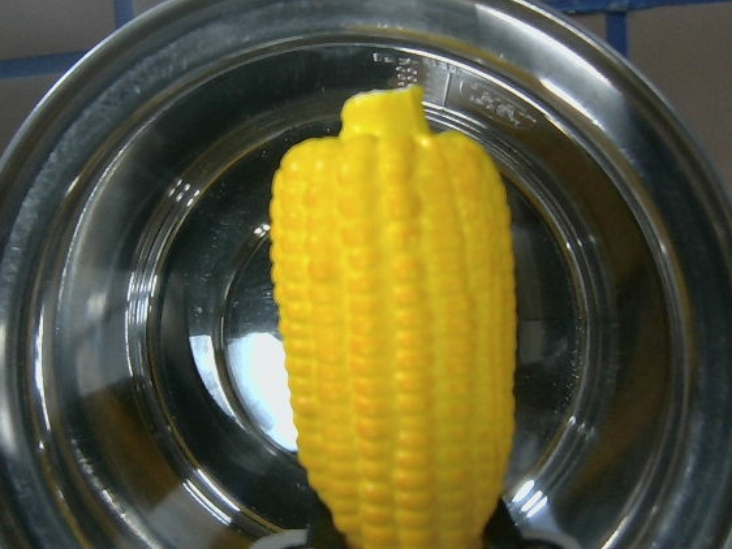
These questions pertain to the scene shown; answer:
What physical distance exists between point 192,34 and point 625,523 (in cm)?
20.5

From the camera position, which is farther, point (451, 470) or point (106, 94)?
point (106, 94)

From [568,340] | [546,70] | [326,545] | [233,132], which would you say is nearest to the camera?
[326,545]

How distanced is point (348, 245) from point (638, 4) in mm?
252

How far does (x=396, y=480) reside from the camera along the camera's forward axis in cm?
12.9

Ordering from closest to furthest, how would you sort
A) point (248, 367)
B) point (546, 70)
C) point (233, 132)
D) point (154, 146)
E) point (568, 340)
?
point (546, 70) < point (154, 146) < point (233, 132) < point (568, 340) < point (248, 367)

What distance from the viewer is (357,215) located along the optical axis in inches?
4.91

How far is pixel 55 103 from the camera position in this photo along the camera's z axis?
17.9 cm

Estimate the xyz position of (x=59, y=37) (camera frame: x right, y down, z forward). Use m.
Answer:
(-0.163, -0.126, 0.321)

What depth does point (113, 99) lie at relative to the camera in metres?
0.19

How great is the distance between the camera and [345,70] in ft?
0.66

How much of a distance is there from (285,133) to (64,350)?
115 mm

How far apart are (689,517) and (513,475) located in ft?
0.32

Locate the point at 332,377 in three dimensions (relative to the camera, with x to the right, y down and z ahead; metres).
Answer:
(-0.007, 0.023, 0.131)

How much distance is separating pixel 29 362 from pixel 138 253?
6.4cm

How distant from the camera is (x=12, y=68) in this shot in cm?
32.4

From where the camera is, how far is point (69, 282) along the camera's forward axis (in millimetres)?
211

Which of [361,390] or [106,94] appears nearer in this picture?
[361,390]

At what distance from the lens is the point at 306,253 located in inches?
5.02

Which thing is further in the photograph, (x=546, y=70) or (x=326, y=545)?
(x=546, y=70)

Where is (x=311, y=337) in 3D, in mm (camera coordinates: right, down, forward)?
(-12, 14, 131)

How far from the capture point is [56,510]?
192 mm

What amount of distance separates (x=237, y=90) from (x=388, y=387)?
4.99 inches
